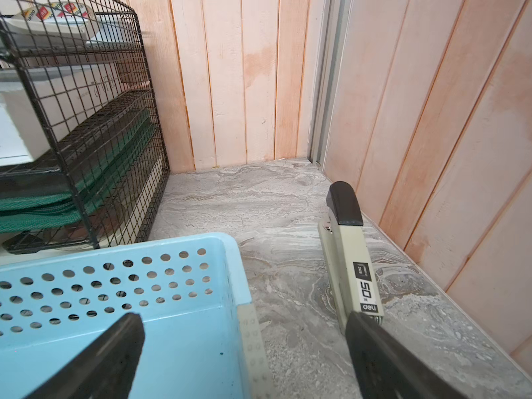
Could you estimate how far the basket at 23,315 is from the fingertips of the gripper?
=> 217 millimetres
